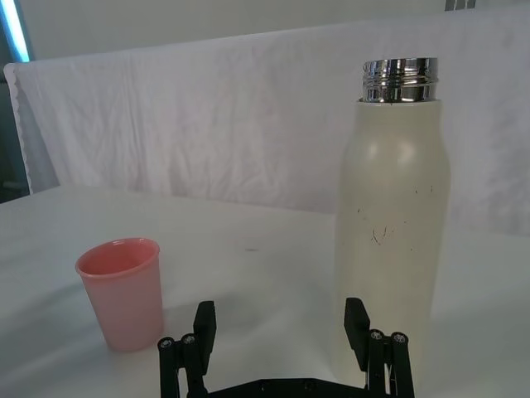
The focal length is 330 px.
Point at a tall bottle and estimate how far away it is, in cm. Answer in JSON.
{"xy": [394, 173], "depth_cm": 16.1}
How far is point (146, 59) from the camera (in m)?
0.674
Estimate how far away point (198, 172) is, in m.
0.706
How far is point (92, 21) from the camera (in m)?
0.972
